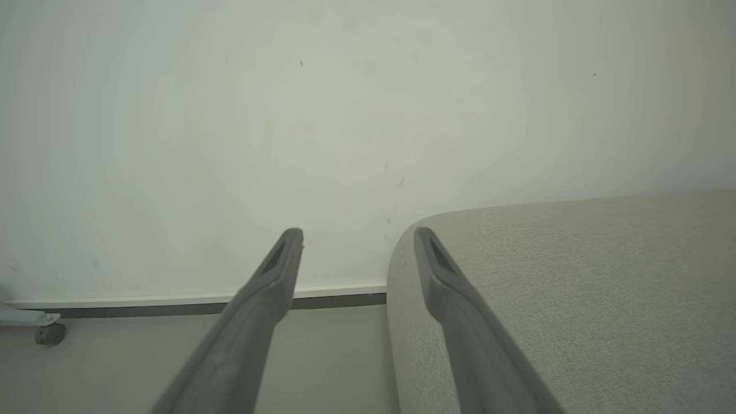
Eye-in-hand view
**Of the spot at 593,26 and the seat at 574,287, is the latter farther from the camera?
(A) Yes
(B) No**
B

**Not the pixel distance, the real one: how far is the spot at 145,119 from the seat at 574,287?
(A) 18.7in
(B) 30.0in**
B

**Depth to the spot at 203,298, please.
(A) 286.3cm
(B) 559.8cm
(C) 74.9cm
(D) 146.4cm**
C

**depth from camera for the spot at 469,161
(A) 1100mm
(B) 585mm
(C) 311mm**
B

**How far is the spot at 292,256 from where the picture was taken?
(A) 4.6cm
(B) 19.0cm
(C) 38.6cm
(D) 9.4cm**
D

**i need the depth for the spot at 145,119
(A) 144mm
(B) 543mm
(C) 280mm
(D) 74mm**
B

